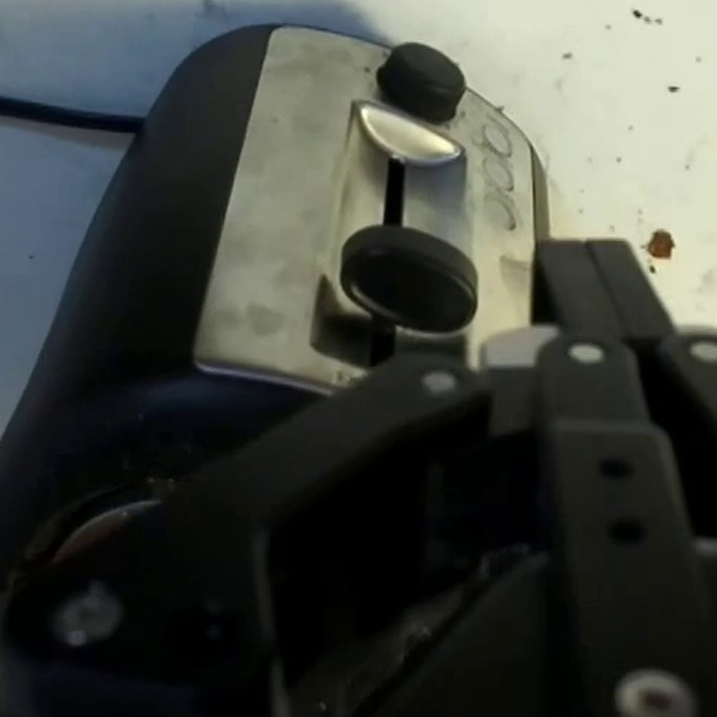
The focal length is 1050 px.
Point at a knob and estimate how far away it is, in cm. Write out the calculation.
Pixel: (420, 79)
Edge pixels: (383, 63), (461, 100)
Size in the image = sqrt((461 - 383)^2 + (100 - 63)^2) = 86 px
Actual size: about 2.8 cm
Distance from the camera = focal length * actual size / size in the image = 1050 * 2.8 / 86 = 34.2 cm
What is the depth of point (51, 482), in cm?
24.8
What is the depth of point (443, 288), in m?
0.271
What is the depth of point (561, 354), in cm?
12.8
